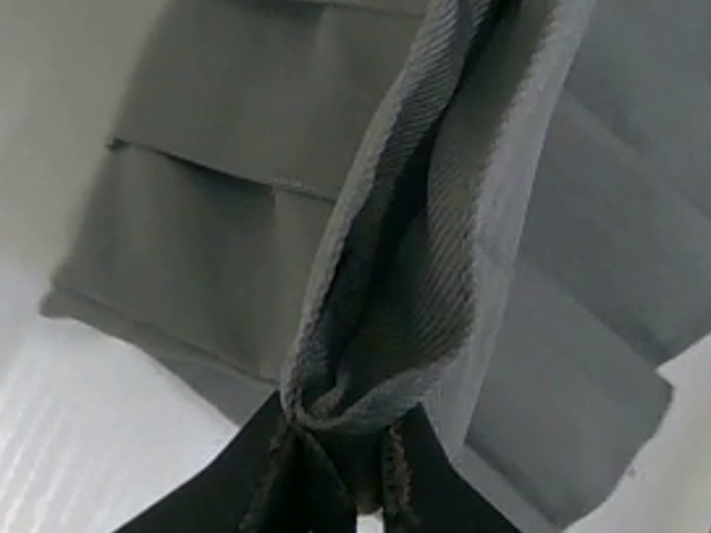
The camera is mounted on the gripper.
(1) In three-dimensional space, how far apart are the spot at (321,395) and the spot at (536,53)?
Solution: About 0.054 metres.
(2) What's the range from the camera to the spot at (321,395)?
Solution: About 0.132 metres from the camera.
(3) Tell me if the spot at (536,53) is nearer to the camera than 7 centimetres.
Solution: No
